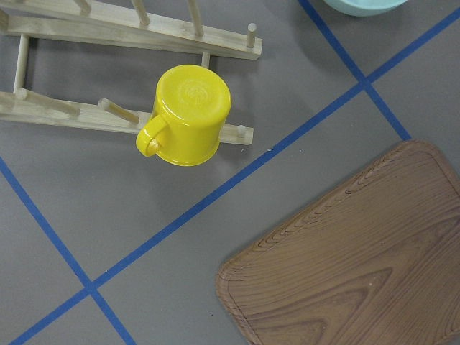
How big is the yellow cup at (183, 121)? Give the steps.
True span ≈ 9.5 cm
Edges: (170, 162), (202, 67)
Span in pixels = √((202 - 170)² + (162 - 67)²) = 100 px
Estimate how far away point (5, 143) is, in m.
0.391
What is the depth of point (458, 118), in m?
0.387
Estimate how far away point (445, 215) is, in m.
0.370
